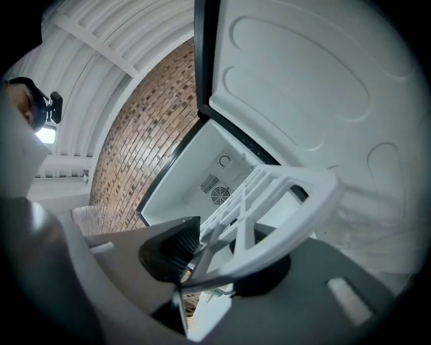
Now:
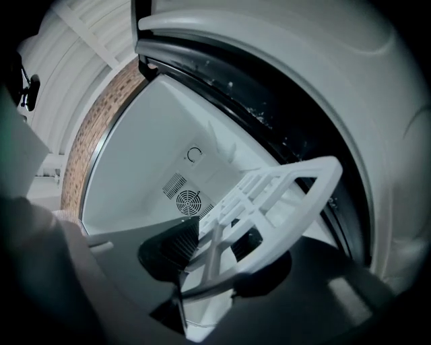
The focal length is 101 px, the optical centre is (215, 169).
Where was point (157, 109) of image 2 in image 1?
[207, 138]
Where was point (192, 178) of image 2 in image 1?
[223, 178]
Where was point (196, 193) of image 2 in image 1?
[226, 189]
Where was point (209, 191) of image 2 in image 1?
[235, 188]
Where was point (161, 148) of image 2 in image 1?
[204, 159]
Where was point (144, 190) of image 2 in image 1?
[186, 187]
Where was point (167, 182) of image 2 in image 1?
[204, 181]
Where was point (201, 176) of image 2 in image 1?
[230, 176]
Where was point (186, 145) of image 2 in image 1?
[219, 153]
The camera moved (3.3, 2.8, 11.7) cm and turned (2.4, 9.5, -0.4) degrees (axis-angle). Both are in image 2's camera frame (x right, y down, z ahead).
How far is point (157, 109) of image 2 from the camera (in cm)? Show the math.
Same point in image 1: (207, 138)
Lens distortion: too large to triangulate
Estimated depth ~ 14.0 cm
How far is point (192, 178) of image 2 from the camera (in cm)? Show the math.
Same point in image 1: (223, 178)
Lens distortion: small
Without the rotation = (223, 178) rotated by (-2.4, -9.5, 0.4) degrees = (206, 182)
Parallax in x = 206 - 192 = 14 px
Pixels from centre = 206 - 215 = -9 px
Depth = (focal length * move right - pixels from centre * move ahead) / parallax = (101 * 3.3 - (-9) * 11.7) / 14 = (333.3 - (-105.3)) / 14 = 438.6 / 14 = 31.3 cm
